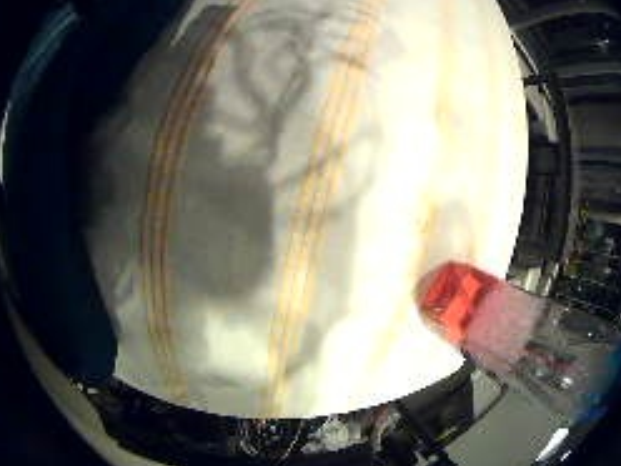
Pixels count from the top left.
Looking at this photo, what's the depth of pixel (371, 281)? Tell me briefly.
The depth is 4 inches.
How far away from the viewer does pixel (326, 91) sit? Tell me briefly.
That's 3 inches.
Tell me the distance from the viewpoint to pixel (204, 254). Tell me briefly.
I'd estimate 3 inches.
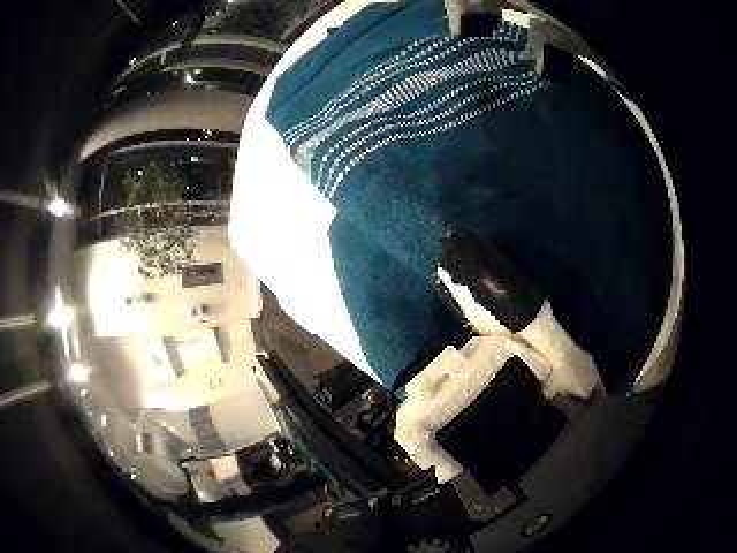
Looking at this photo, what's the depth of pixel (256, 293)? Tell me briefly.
The depth is 113 inches.
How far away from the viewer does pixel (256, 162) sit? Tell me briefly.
That's 16 inches.
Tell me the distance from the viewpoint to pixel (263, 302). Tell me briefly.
I'd estimate 113 inches.
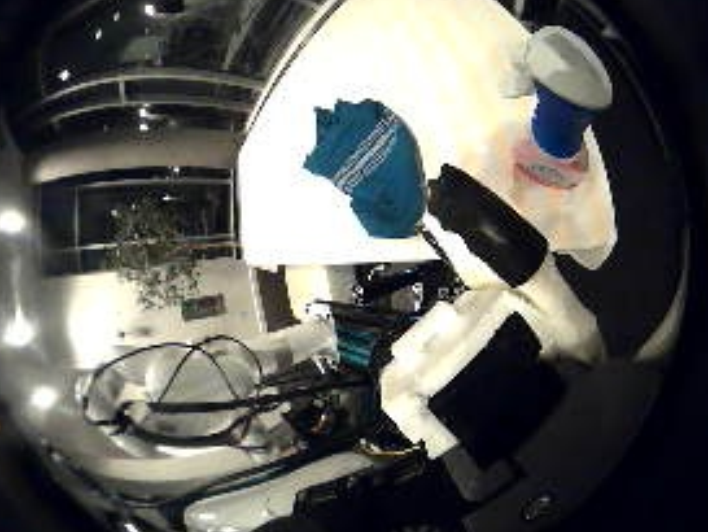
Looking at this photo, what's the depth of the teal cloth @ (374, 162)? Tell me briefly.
The depth is 16 inches.
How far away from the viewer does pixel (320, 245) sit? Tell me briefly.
That's 25 inches.
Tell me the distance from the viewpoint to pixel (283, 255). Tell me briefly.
I'd estimate 34 inches.
